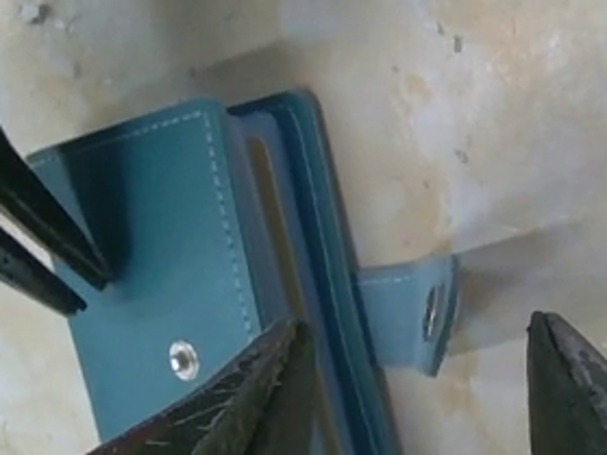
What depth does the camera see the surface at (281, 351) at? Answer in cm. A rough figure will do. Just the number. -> 12
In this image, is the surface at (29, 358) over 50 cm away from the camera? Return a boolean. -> false
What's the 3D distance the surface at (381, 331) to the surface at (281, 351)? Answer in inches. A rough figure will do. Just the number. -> 3
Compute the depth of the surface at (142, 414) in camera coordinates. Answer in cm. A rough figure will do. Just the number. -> 22
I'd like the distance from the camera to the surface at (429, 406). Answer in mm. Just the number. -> 202
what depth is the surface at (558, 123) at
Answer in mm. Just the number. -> 171
